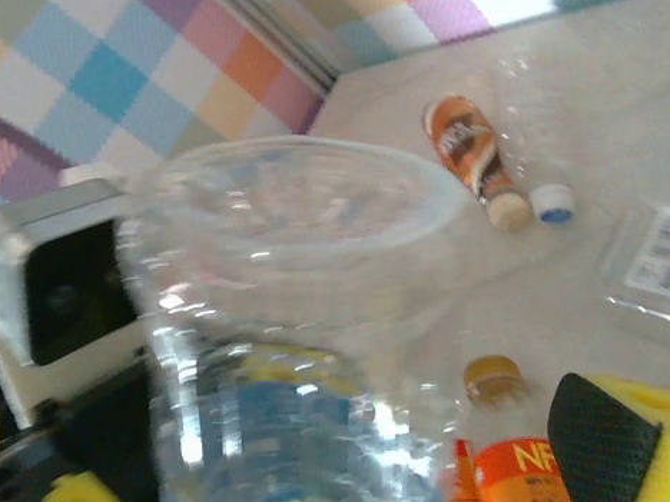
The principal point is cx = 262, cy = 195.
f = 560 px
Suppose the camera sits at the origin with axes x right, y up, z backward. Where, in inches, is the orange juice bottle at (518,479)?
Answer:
[5.9, -6.5, -12.8]
